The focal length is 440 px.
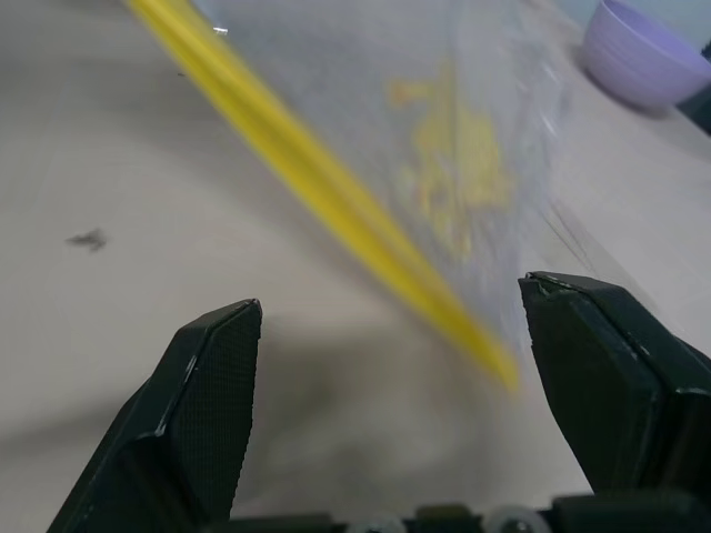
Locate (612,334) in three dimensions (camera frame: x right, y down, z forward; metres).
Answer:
(0.041, 0.011, 0.067)

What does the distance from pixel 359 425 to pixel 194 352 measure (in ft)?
0.203

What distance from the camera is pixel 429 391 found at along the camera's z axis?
134 mm

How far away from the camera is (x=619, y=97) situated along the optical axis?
40.3 centimetres

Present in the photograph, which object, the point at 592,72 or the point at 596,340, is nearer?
the point at 596,340

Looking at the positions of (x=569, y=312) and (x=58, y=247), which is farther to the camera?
(x=58, y=247)

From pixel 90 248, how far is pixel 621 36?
0.448m

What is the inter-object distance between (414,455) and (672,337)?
0.249 ft

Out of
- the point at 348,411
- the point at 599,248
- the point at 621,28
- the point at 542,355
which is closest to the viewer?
the point at 542,355

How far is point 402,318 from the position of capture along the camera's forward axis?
0.146m

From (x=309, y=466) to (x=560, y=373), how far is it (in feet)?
0.208

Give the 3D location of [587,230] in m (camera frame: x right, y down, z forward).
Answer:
(0.128, -0.019, 0.232)

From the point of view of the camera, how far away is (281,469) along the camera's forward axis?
103mm

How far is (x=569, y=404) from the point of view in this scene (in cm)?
7.7

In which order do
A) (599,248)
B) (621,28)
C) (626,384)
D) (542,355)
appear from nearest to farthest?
(626,384), (542,355), (599,248), (621,28)

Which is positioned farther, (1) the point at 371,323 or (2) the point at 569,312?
(1) the point at 371,323

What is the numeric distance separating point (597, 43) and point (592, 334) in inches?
17.39

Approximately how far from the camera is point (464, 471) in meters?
0.122

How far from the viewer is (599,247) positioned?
0.745 ft

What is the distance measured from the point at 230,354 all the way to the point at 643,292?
21.9cm

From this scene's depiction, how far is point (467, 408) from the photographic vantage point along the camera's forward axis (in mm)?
133

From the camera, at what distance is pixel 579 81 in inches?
15.53

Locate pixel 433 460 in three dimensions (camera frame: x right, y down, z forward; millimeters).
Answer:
(24, 54, 121)
